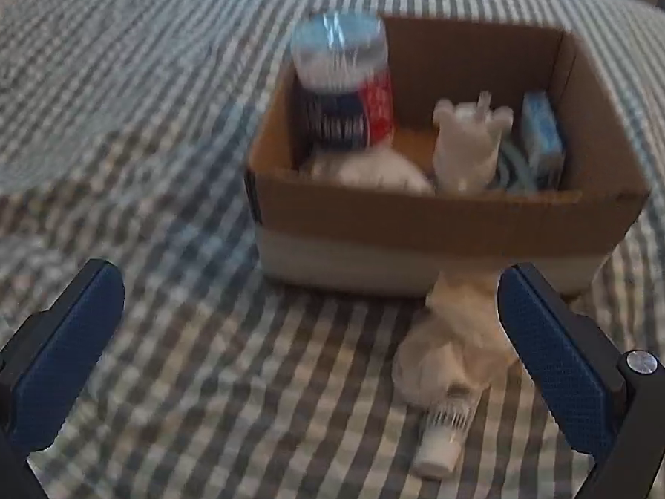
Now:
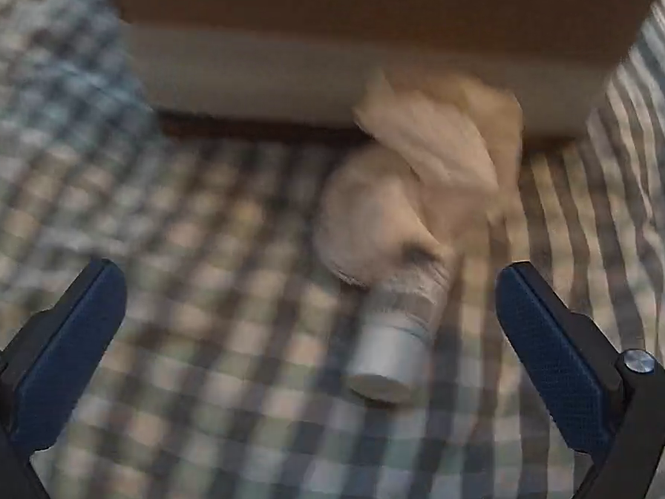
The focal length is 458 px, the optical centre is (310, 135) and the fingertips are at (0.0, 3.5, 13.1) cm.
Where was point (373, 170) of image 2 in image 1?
[433, 334]
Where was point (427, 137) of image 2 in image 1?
[470, 318]
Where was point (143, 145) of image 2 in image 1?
[263, 301]
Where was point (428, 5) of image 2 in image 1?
[477, 235]
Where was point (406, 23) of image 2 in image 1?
[462, 244]
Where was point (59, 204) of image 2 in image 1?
[207, 347]
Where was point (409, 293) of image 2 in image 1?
[453, 414]
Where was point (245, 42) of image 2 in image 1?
[351, 251]
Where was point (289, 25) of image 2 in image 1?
[384, 245]
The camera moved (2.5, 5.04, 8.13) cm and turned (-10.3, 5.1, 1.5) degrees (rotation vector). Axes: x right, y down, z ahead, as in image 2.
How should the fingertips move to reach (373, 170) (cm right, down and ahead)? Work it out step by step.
Match in image 1: (433, 334)
Lens distortion: too large to triangulate
Estimated depth ≈ 14.4 cm
Right of the camera = (x - centre x) * depth / focal length = (373 - 310) * 14.4 / 458 = 2.0 cm
Down from the camera = (y - centre y) * depth / focal length = (170 - 135) * 14.4 / 458 = 1.1 cm
Offset = (right, down, depth) - fingertips = (2.0, 1.1, 14.4) - (0.0, 3.5, 13.1) = (2.0, -2.4, 1.3) cm
Between the fingers? no
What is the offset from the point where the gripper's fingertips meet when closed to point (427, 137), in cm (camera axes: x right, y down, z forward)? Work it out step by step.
Match in image 1: (470, 318)
Lens distortion: too large to triangulate
Estimated depth ≈ 14.3 cm
Right of the camera = (x - centre x) * depth / focal length = (427 - 310) * 14.3 / 458 = 3.7 cm
Down from the camera = (y - centre y) * depth / focal length = (137 - 135) * 14.3 / 458 = 0.1 cm
Offset = (right, down, depth) - fingertips = (3.7, 0.1, 14.3) - (0.0, 3.5, 13.1) = (3.7, -3.4, 1.2) cm
Between the fingers? no
